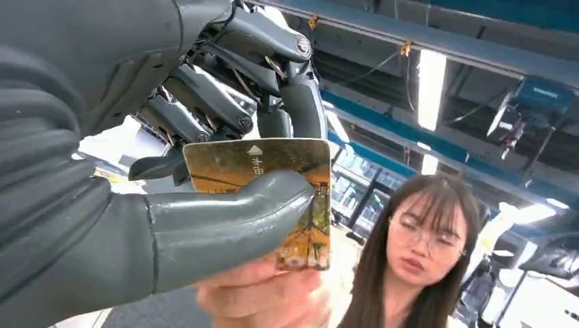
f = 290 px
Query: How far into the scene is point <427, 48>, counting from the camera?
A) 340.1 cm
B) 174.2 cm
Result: B
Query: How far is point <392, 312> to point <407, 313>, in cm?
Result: 2.9 cm.
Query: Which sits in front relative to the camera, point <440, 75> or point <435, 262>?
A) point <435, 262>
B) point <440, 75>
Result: A
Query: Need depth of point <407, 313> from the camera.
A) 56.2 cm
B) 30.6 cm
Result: A
